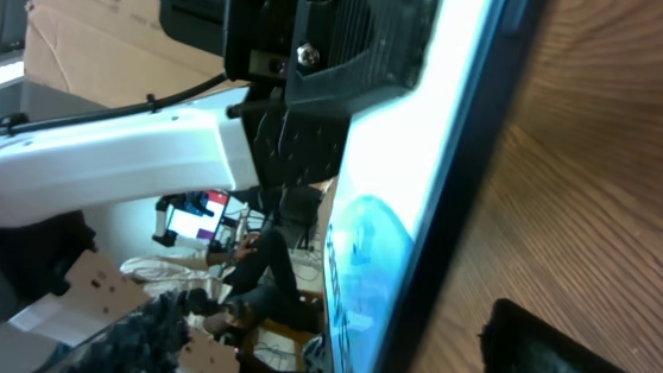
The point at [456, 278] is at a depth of 36.2 centimeters.
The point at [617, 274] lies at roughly 22.4 centimeters from the camera.
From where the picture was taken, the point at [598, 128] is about 26.9 centimeters away.
